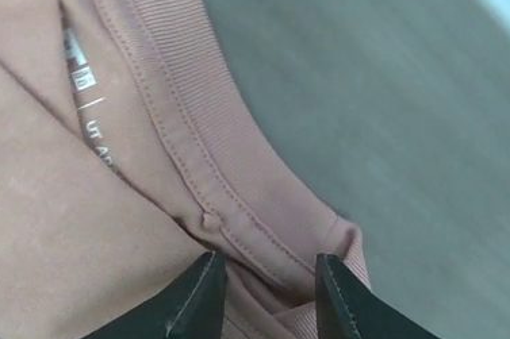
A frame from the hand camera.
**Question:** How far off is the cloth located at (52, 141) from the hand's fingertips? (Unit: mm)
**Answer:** about 65 mm

